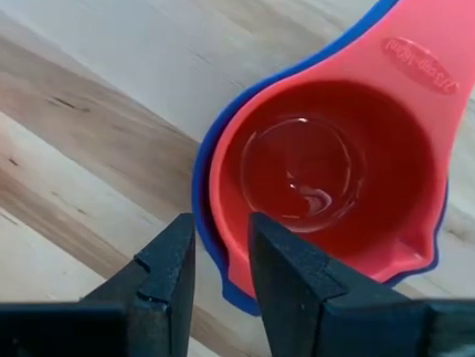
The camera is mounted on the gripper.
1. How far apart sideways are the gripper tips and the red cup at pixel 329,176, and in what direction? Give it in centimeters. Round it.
Looks like 5 cm right.
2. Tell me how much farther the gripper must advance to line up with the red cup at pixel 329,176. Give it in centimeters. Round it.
The red cup at pixel 329,176: 5 cm.
